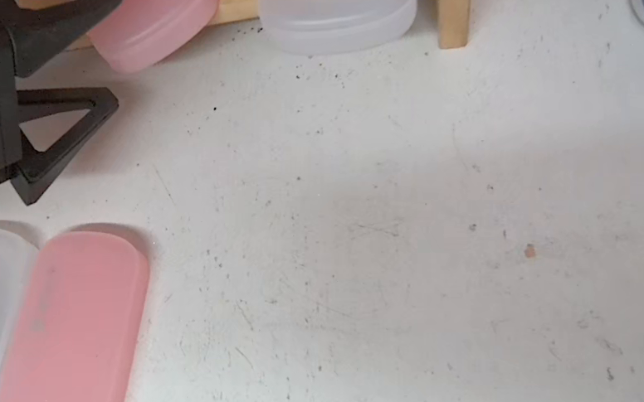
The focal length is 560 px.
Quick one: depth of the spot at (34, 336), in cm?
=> 30.6 centimeters
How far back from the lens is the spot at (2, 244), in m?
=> 0.335 meters
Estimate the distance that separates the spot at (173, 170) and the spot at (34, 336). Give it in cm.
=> 12.8 centimeters
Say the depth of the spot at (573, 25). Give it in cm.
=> 33.8 centimeters
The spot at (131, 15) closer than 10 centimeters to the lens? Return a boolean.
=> false
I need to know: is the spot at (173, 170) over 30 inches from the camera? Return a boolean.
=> false
